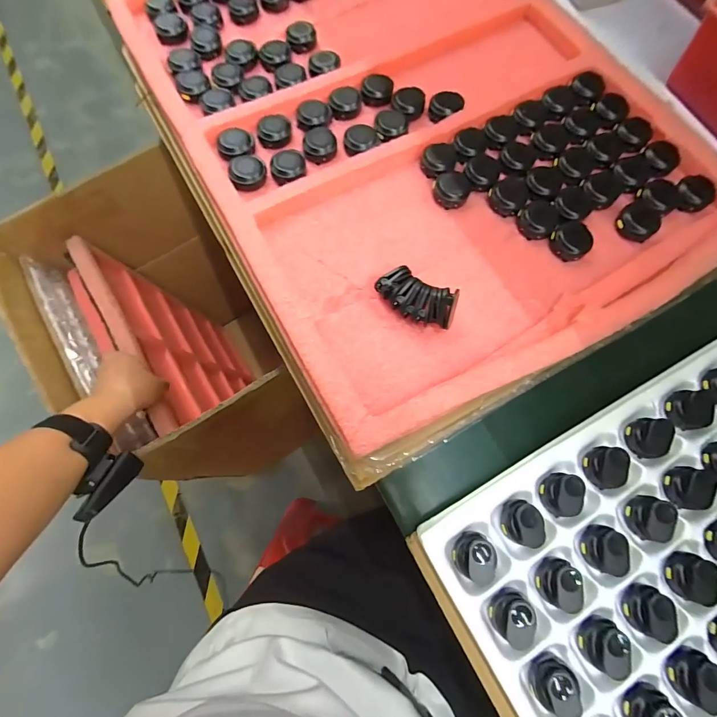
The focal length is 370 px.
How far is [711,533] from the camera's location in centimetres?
27.0

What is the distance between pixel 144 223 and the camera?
0.65 metres

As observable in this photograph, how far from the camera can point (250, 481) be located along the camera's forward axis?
3.381 ft

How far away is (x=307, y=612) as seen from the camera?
366 mm

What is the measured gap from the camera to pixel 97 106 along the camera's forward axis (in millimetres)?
1258

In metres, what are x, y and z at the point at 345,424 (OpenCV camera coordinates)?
(-0.008, 0.043, 0.236)

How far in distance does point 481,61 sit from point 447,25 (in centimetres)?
5.7

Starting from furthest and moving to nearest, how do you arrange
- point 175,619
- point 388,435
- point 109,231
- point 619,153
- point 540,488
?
point 175,619 > point 109,231 > point 619,153 > point 540,488 > point 388,435

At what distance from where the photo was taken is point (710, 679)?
0.23 meters

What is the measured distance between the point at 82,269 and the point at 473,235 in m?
0.56

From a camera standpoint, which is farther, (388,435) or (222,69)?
(222,69)

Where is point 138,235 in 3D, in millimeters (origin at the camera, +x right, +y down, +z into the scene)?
(-397, -223, 662)

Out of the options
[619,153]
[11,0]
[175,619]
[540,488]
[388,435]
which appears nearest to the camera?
[388,435]

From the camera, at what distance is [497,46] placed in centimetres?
34.4

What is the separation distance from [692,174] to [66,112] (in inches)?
69.95

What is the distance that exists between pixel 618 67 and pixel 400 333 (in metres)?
0.33

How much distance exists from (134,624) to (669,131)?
1306 mm

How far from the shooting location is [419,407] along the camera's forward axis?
24.1 centimetres

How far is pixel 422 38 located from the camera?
35.0cm

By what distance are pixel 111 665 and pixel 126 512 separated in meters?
0.33

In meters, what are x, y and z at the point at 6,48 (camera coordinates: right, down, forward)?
(-1.380, -1.215, 1.437)

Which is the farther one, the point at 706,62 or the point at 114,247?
the point at 114,247

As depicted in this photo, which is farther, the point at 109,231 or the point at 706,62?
the point at 109,231
